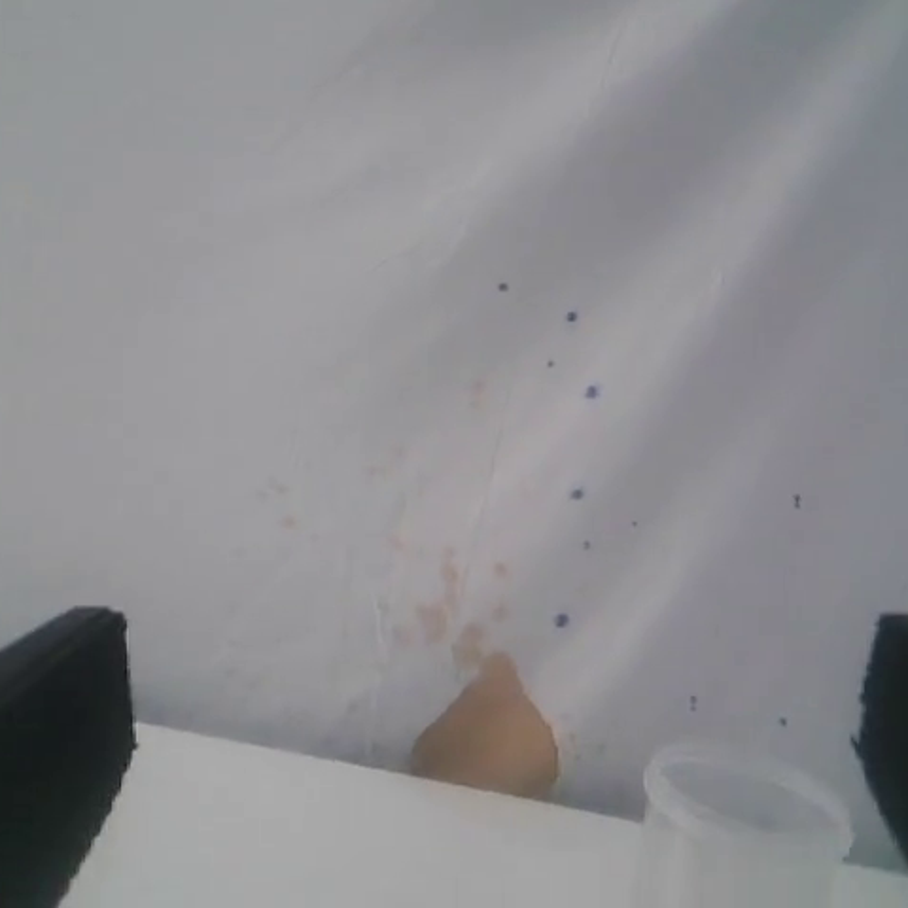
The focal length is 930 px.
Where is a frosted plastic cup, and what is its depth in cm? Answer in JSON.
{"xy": [742, 833], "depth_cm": 46.7}
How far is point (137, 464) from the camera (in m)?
0.762
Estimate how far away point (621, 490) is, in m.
0.767
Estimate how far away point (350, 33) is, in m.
0.721
